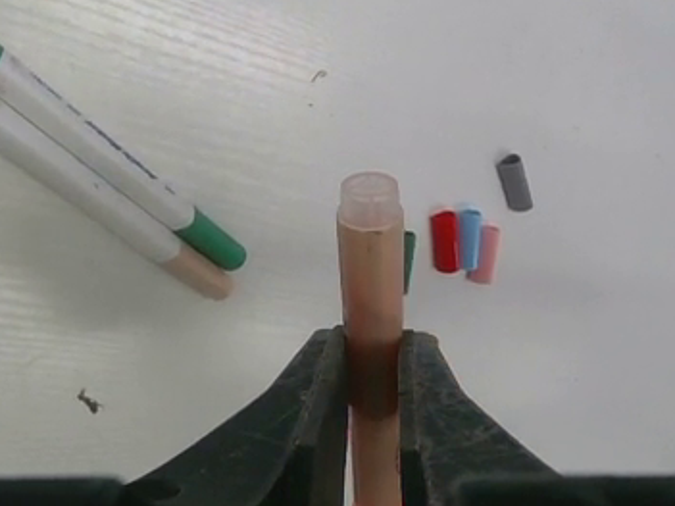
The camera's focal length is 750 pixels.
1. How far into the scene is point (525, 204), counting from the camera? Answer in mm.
Point (525, 204) sits about 400 millimeters away.
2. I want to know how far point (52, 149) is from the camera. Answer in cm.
Roughly 26.6 centimeters from the viewpoint.
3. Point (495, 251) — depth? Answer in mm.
Roughly 394 millimeters.
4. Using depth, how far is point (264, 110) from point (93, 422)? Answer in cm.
Looks like 14.0 centimeters.
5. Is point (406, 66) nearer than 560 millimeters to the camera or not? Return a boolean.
true
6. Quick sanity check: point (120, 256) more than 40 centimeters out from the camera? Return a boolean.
false
